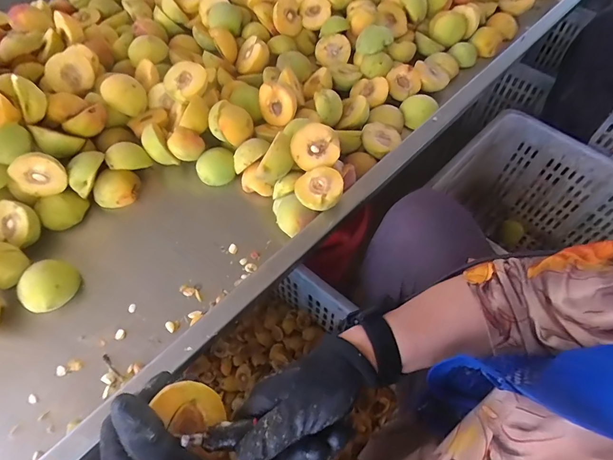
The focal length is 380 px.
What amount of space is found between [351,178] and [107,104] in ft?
1.238

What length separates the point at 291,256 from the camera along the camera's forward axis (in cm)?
45.2

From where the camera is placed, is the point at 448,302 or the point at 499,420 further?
the point at 448,302

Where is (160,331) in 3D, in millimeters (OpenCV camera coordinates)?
(-173, 120, 450)

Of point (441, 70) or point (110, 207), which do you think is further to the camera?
point (441, 70)

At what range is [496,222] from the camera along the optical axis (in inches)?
38.21

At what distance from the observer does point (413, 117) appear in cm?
60.7

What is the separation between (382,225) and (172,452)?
0.313 meters

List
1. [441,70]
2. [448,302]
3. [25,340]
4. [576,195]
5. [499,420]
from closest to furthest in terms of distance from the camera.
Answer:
[499,420] < [448,302] < [25,340] < [441,70] < [576,195]

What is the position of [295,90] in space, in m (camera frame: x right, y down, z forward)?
(-0.017, -0.213, 0.577)

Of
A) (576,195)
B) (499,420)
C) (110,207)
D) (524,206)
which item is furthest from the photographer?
(524,206)

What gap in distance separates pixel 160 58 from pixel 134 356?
0.493m

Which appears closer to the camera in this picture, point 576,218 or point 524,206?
point 576,218

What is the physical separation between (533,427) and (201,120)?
1.661 ft

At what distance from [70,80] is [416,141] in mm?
530

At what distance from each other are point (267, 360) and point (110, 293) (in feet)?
1.120

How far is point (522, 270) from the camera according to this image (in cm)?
33.2

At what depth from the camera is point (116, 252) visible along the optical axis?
0.509 meters

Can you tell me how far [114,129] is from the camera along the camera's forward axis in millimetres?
580

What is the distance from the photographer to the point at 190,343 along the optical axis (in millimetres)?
398

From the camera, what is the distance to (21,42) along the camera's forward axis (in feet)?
1.997

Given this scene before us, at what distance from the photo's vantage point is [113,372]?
42.2 centimetres

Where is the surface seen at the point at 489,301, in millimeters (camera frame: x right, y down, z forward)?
(159, 62, 329)
